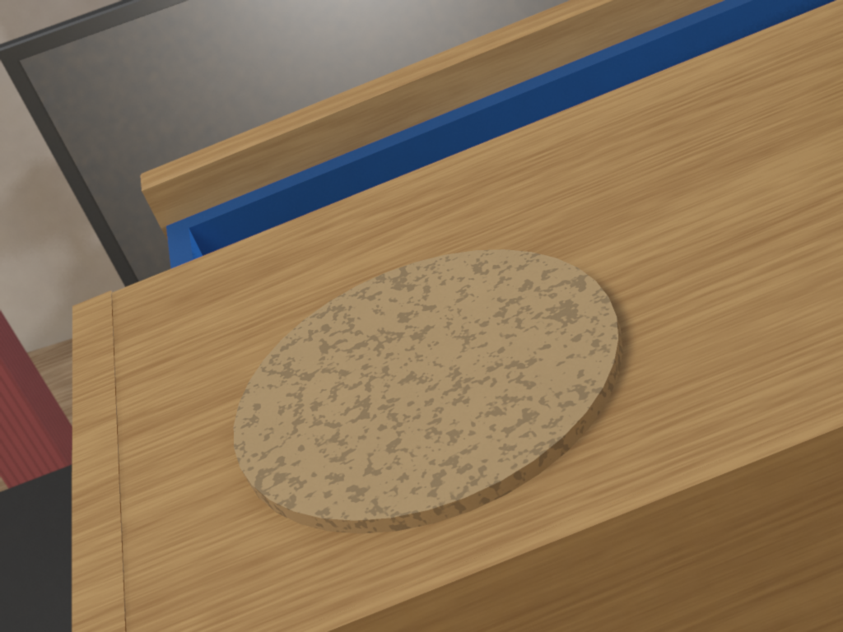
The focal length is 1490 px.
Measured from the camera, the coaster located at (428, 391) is 34.1 cm away.
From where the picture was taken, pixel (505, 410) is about 32.6 cm away.
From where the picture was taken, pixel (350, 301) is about 38.1 cm away.
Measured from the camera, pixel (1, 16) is 269.4 cm away.
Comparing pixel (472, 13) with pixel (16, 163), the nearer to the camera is pixel (472, 13).
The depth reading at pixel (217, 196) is 52.3 cm.
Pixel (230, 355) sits 38.7 cm from the camera.
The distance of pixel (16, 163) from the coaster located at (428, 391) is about 266.0 cm.
